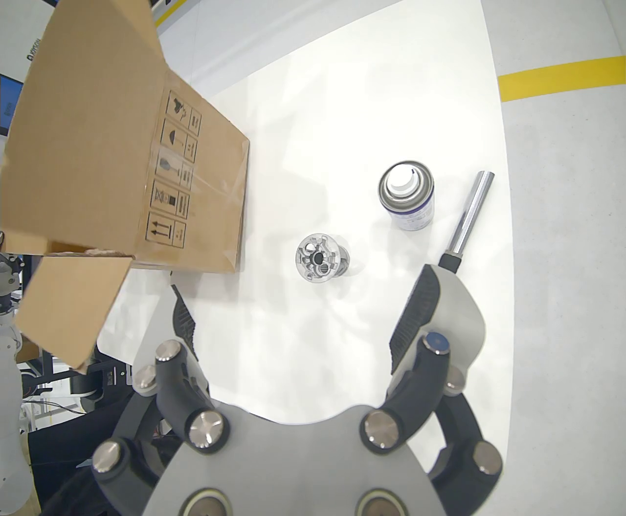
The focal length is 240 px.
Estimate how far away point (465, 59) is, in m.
0.245
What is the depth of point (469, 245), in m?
0.245
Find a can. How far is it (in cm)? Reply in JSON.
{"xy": [407, 194], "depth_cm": 18.6}
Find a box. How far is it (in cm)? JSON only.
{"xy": [122, 161], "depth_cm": 24.5}
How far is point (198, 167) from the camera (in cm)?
32.7
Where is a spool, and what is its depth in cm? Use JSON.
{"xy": [319, 256], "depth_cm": 27.6}
